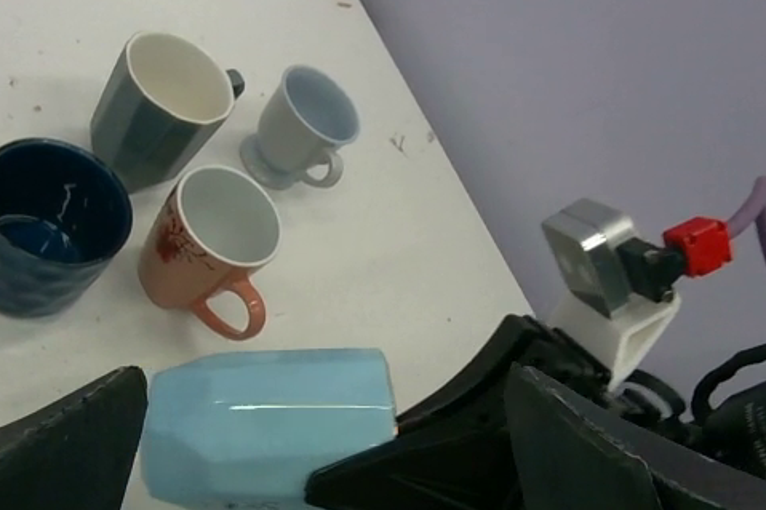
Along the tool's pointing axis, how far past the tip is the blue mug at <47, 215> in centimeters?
25.5 cm
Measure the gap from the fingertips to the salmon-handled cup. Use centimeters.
27.6 cm
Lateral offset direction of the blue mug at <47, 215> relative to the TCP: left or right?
left
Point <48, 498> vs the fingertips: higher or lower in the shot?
lower
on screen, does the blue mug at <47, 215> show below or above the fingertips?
above
